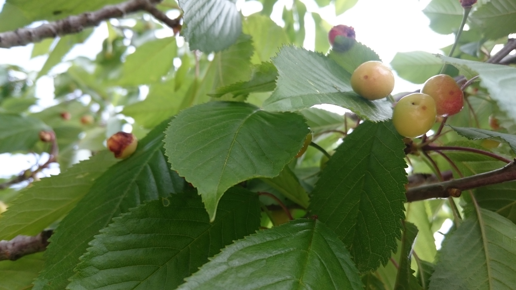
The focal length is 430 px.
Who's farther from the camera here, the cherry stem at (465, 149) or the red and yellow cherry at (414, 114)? The cherry stem
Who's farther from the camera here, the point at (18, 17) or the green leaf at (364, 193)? The point at (18, 17)
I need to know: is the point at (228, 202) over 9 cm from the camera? Yes
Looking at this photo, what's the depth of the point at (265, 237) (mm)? Approximately 162 mm
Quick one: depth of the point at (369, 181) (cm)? Approximately 18.3 cm
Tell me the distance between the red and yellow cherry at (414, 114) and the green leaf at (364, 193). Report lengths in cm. Approximately 3.8 cm
